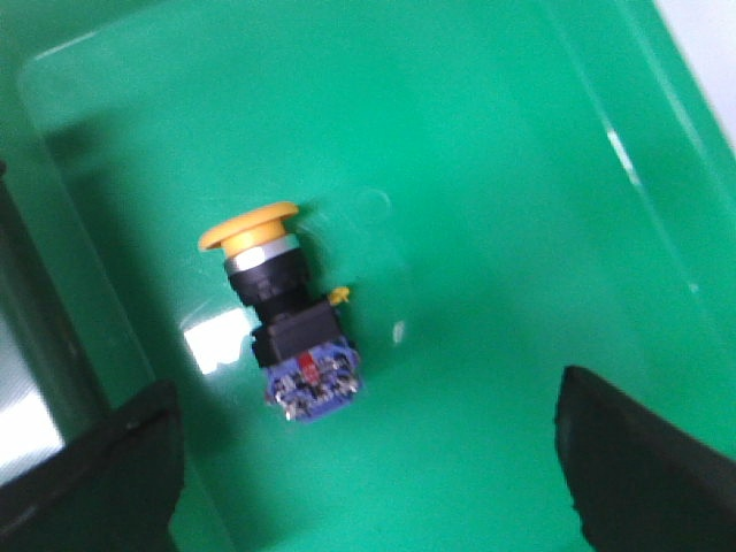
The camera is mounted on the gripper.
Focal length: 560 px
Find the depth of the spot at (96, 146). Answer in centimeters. 23.4 centimeters.
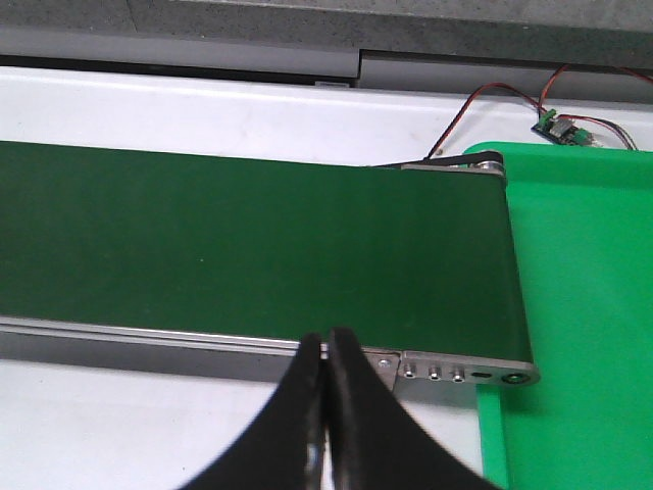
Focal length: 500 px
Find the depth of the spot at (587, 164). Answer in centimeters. 44.8 centimeters.
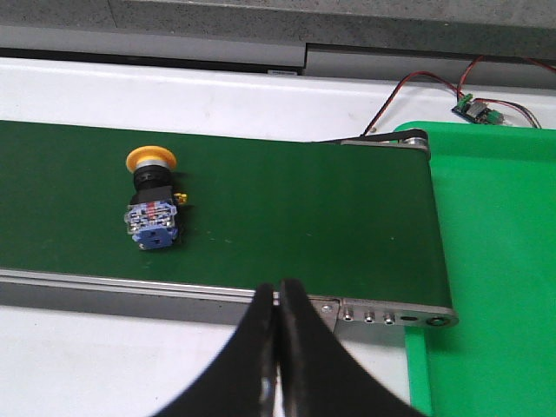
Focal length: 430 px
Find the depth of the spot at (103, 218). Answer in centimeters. 33.8 centimeters.
